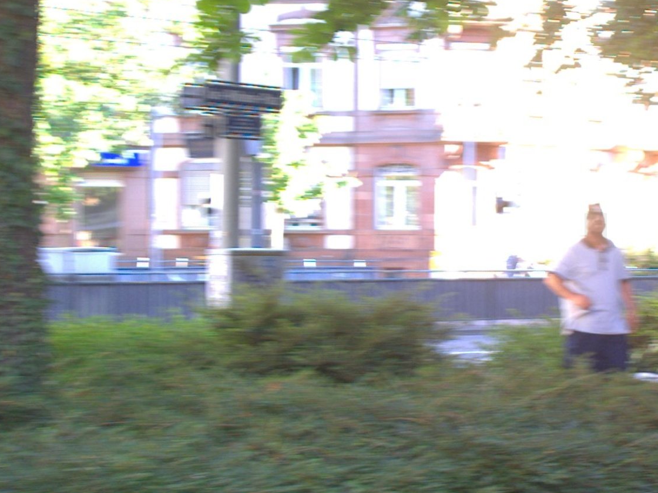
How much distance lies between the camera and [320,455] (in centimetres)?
951

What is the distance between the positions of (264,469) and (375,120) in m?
54.6

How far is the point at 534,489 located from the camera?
9249 mm

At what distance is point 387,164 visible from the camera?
63384 mm

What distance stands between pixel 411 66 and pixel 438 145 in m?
2.73

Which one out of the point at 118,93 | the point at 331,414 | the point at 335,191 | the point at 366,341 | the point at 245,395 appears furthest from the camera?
the point at 335,191

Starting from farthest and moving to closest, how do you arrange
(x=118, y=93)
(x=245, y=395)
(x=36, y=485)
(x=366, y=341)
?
(x=118, y=93) → (x=366, y=341) → (x=245, y=395) → (x=36, y=485)

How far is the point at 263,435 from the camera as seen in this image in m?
9.79

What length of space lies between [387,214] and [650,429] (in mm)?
52904

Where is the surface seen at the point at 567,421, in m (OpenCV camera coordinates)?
(1.24, 0.90, 10.44)

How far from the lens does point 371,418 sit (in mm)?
10097

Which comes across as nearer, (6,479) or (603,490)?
(6,479)

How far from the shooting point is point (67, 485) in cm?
871

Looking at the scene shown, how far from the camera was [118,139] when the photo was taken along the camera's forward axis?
52.2 metres

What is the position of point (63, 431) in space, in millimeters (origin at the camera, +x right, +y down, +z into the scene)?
(-1325, 916, 10069)

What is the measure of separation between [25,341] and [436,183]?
5201 cm

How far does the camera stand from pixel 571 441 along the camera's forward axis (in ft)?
31.7

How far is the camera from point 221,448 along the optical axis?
960 cm

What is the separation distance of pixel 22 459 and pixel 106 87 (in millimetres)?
38899

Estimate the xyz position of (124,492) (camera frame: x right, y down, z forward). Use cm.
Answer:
(-87, 104, 861)

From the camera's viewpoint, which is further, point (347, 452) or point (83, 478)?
point (347, 452)

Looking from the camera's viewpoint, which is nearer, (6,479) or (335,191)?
(6,479)

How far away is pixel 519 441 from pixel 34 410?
8.53ft
